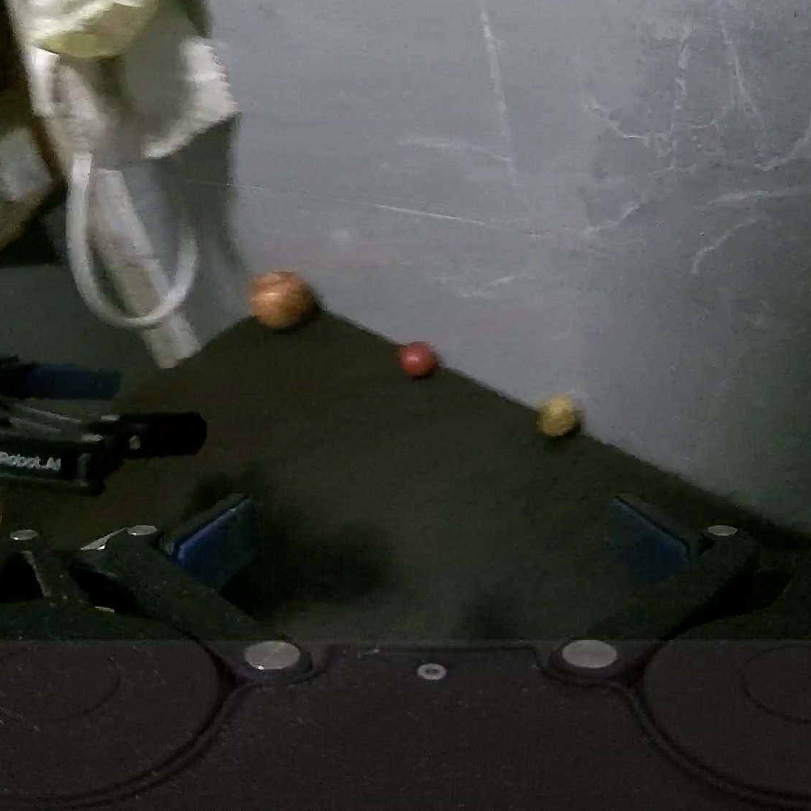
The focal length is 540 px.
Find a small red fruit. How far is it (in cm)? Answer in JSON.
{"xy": [417, 359], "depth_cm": 46.1}
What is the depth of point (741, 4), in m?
0.16
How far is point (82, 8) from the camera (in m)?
0.34
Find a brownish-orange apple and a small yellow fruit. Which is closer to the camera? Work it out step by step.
Brownish-orange apple: pixel (281, 299), depth ≈ 55.1 cm
Small yellow fruit: pixel (555, 415), depth ≈ 37.5 cm
Comparison: 37.5 < 55.1
Closer: small yellow fruit
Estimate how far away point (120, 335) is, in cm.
112.2
